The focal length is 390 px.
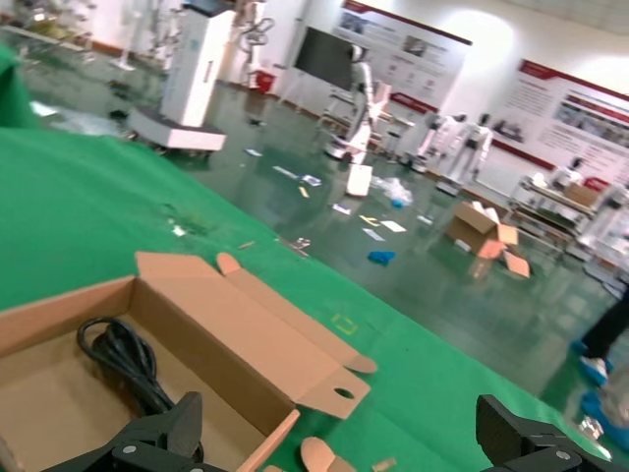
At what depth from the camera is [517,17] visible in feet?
18.968

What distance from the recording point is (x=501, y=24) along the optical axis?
231.57 inches

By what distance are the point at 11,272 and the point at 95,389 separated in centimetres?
19.2

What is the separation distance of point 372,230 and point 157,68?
4.682 metres

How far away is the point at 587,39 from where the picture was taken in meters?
5.486

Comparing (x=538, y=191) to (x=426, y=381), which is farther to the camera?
(x=538, y=191)

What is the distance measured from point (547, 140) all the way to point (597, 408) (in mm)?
4965

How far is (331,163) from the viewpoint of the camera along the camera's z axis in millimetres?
5491

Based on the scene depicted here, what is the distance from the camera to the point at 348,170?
214.74 inches

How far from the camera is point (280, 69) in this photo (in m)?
6.958

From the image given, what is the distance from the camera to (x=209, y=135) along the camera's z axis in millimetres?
3262

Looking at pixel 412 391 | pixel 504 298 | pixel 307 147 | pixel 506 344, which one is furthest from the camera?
pixel 307 147

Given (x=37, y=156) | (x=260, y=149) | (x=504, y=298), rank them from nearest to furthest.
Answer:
(x=37, y=156), (x=504, y=298), (x=260, y=149)

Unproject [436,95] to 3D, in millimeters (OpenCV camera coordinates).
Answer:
(2003, -2379, 6388)

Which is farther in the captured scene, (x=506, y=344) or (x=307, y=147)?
(x=307, y=147)

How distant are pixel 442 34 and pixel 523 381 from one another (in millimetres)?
5747

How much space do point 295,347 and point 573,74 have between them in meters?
6.890

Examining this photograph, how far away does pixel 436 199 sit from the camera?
228.31 inches

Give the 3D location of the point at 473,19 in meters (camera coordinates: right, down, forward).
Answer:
(2.473, -3.467, 6.019)

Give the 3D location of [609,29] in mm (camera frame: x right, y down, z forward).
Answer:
(4125, -2936, 5364)

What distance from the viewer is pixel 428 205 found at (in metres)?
5.423

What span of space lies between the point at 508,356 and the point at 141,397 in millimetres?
2640

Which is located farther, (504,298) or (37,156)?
(504,298)
